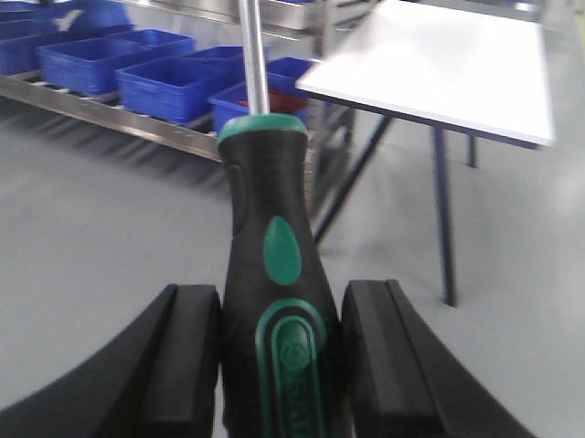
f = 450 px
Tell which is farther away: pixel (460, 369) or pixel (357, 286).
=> pixel (357, 286)
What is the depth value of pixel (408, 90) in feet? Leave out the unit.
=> 4.3
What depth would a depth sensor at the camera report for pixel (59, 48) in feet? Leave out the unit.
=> 6.8
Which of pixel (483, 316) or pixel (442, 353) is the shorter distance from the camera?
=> pixel (442, 353)
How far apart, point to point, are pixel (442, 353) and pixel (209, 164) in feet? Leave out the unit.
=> 7.0
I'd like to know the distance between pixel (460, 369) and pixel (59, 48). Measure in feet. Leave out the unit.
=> 7.8
